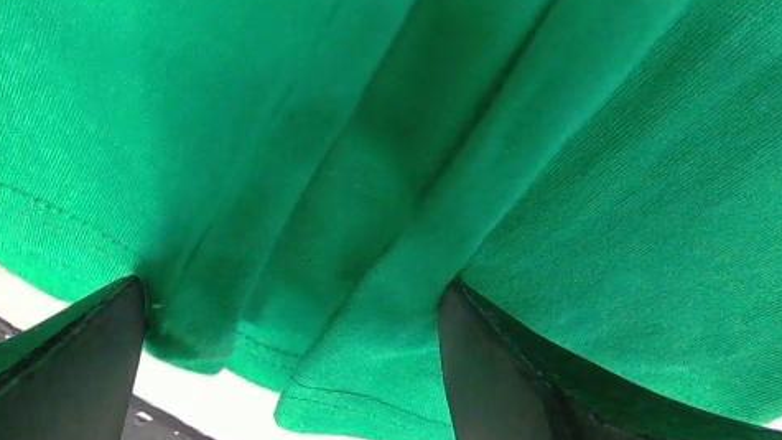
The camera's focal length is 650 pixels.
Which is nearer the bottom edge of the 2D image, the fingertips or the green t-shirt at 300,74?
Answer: the fingertips
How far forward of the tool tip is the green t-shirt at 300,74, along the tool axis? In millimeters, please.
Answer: 14
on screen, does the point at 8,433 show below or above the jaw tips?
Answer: below
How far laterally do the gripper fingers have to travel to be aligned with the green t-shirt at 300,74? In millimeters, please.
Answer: right 3
